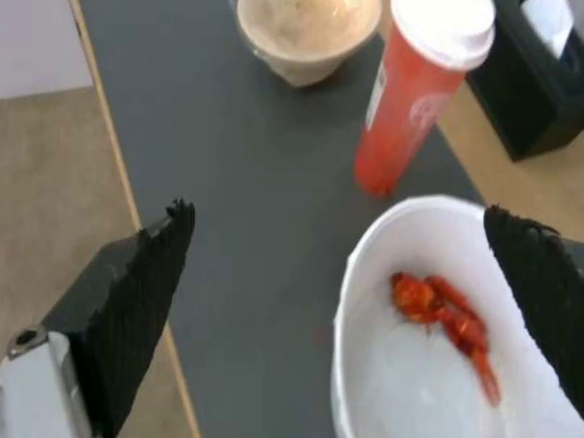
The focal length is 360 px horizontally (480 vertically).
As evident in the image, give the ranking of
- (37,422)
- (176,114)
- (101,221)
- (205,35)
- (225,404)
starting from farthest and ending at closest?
1. (101,221)
2. (205,35)
3. (176,114)
4. (225,404)
5. (37,422)

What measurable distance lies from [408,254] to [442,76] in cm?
13.7

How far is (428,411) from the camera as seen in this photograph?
336 mm

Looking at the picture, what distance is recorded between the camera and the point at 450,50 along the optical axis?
269 mm

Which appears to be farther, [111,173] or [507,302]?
[111,173]

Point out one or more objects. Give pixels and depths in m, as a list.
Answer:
- white bowl (400, 393): 0.338 m

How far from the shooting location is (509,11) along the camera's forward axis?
18.74 inches

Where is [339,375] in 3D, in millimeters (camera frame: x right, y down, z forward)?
(33, 82, 245)

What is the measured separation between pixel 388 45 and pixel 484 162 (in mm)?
261

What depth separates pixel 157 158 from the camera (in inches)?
15.74

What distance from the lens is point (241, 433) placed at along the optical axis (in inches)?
12.02

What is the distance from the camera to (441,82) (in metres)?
0.291

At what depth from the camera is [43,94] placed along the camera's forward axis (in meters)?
1.234

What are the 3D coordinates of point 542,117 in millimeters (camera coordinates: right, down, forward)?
(332, -101, 446)

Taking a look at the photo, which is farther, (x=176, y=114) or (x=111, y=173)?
(x=111, y=173)

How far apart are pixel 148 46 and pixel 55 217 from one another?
83.2 cm

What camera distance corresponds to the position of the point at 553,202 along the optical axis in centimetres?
47.3

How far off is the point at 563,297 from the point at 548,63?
485mm
